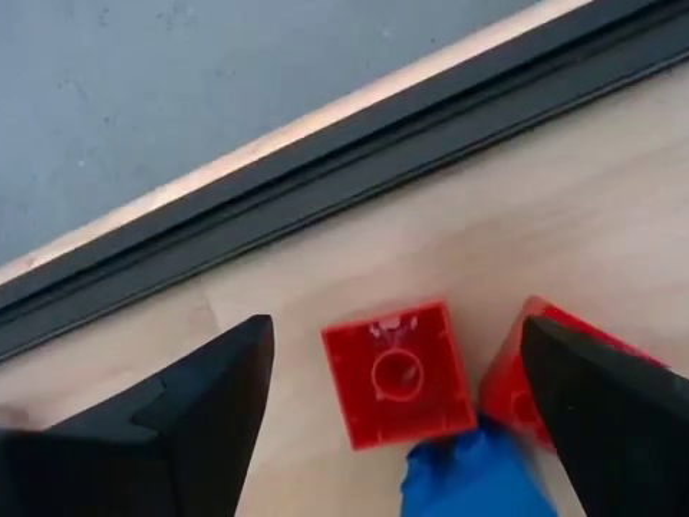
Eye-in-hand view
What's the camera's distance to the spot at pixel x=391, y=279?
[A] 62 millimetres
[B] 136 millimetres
[B] 136 millimetres
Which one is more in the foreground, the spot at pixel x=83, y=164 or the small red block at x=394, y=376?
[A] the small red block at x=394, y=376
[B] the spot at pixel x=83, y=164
[A] the small red block at x=394, y=376
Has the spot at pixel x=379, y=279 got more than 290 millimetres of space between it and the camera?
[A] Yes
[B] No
[B] No
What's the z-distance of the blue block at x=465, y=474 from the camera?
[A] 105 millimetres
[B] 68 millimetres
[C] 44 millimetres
[A] 105 millimetres
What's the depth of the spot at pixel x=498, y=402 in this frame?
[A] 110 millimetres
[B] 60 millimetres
[A] 110 millimetres
